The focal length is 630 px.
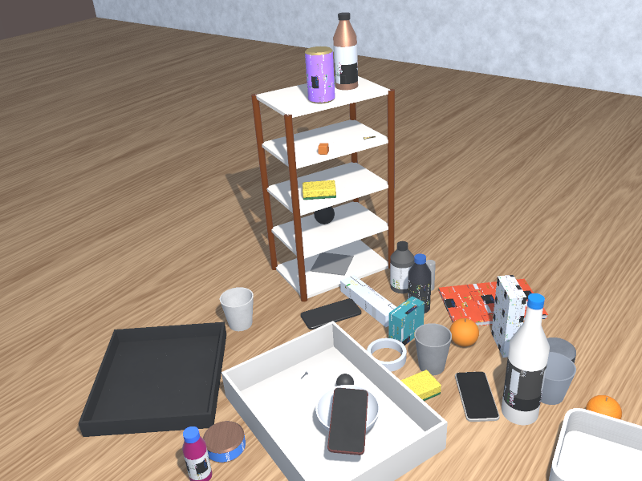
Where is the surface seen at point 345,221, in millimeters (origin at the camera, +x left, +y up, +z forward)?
(-71, 54, 1816)

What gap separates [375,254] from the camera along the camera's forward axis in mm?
1899

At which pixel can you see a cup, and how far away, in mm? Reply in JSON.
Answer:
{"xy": [241, 313], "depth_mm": 1598}

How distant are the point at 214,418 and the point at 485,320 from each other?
27.95 inches

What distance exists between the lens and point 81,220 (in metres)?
2.220

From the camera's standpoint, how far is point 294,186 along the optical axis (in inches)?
60.97

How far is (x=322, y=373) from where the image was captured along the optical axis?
4.849ft

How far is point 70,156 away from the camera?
2.732 meters

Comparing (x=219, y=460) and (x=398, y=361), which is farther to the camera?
(x=398, y=361)

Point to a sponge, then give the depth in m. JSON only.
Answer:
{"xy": [318, 190], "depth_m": 1.649}

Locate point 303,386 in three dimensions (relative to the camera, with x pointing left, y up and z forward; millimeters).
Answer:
(40, -336, 1445)

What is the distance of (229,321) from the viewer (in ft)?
5.329

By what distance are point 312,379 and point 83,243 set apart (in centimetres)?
102.8

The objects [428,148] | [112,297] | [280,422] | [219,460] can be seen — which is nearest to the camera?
[219,460]

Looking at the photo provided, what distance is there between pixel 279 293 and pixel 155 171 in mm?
1036

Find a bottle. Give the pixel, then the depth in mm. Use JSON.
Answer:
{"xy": [196, 455], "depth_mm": 1192}

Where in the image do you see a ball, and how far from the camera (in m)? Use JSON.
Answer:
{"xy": [324, 215], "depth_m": 1.772}

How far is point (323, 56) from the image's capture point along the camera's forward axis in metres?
1.460

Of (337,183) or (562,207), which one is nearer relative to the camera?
(337,183)

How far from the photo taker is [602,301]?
65.25 inches

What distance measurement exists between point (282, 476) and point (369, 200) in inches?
46.31
